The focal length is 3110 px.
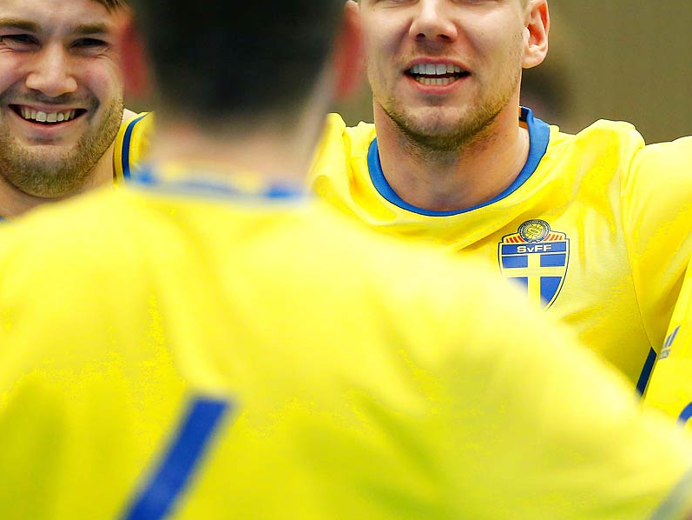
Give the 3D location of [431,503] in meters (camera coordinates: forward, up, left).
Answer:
(4.12, -0.32, -0.11)

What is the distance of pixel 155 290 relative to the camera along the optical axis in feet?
13.5

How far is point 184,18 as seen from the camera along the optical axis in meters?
4.19

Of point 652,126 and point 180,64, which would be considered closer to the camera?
point 180,64

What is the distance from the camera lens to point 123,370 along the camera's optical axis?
13.4 feet

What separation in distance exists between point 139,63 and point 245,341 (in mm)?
517

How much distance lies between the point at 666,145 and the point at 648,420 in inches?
136

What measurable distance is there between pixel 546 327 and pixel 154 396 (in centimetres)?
53

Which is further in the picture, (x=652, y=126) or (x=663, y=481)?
(x=652, y=126)

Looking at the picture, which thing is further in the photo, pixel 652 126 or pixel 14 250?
pixel 652 126

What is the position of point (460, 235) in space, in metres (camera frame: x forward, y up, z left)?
(7.19, 0.06, -0.26)

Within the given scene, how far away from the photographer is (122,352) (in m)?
4.08

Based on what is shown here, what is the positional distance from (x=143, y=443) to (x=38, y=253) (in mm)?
325

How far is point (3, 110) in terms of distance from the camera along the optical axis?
6914mm

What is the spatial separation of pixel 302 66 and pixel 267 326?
0.40 metres

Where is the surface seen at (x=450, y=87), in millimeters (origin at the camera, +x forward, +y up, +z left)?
(7264, 403, -243)

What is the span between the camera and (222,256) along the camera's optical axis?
13.5ft

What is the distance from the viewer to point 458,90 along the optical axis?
725 cm

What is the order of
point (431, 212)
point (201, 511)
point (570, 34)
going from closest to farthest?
point (201, 511) < point (431, 212) < point (570, 34)

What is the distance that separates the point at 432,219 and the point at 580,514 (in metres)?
3.20

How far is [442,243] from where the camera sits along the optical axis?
283 inches

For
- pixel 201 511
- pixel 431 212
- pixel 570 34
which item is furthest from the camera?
pixel 570 34

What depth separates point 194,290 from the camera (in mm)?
4113
